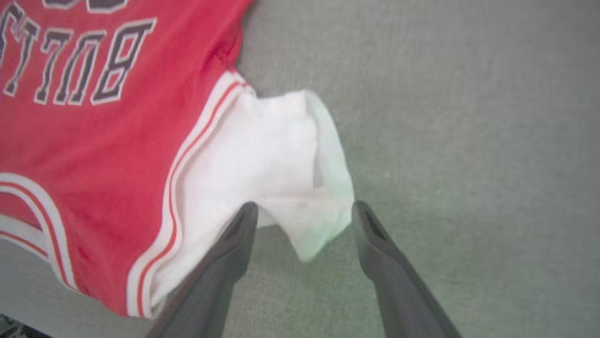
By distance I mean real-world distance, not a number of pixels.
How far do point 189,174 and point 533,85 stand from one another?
0.749ft

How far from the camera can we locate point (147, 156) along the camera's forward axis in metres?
0.153

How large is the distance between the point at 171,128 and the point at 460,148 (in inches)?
7.28

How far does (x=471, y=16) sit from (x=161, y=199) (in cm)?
24.1

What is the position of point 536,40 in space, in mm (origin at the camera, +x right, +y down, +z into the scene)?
(159, -85, 144)

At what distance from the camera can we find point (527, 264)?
0.125 meters

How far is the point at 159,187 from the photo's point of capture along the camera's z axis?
0.149 m

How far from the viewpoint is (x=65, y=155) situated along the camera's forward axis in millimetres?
154

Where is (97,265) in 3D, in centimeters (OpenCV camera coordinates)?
(-12.9, 6.3, 14.2)

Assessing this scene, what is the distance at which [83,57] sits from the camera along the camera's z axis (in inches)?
6.84

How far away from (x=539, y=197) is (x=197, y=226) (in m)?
0.206

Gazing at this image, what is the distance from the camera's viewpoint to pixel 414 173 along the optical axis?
0.142 meters

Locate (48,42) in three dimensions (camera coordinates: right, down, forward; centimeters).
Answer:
(-21.2, -10.7, 18.1)

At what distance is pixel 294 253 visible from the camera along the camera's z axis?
0.151 meters

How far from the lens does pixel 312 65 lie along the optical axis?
15.7cm

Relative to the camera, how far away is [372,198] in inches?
5.73

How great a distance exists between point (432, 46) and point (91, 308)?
30.7 centimetres

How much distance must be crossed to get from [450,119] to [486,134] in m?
0.023
